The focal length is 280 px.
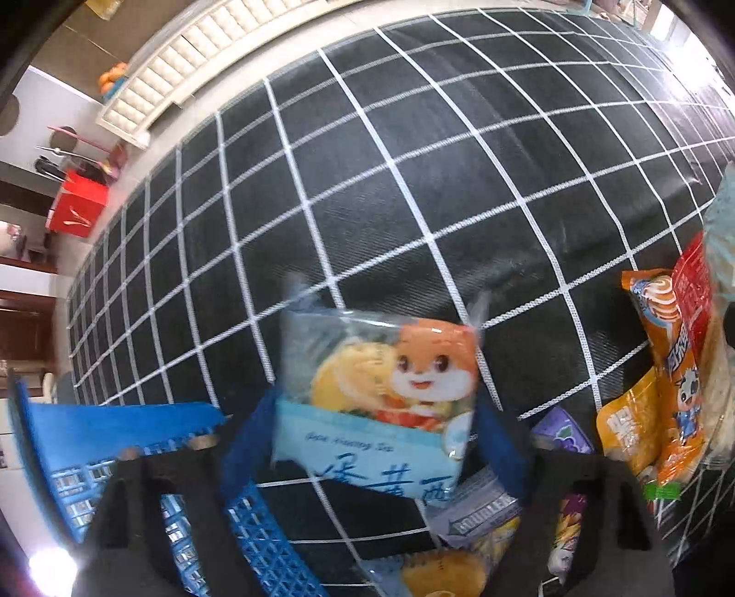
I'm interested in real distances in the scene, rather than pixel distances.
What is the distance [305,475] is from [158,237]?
170mm

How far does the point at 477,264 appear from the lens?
0.315 ft

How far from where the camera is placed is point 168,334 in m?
0.133

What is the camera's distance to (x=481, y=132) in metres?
0.099

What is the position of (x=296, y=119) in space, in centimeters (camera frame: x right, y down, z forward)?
(-4.1, -10.2, 12.3)

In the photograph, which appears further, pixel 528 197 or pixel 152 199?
pixel 152 199

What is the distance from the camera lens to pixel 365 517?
9.7 centimetres

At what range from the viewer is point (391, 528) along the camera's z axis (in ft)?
0.309

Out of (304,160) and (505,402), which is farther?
(304,160)

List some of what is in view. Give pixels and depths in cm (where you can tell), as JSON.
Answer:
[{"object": "checked desk", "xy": [413, 183], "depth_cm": 10.4}, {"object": "blue basket", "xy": [115, 441]}, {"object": "pale-blue egg-yolk pastry packet", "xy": [375, 404]}]

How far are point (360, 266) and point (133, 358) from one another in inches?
6.92

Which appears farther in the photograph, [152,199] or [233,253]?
[152,199]

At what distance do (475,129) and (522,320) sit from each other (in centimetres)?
8.4

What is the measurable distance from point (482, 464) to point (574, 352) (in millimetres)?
56

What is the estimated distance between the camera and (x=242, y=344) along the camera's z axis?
118mm

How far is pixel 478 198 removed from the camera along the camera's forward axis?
9.8cm

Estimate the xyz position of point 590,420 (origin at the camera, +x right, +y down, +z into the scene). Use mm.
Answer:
(85, 44, 79)

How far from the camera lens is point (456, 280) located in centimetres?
9.8
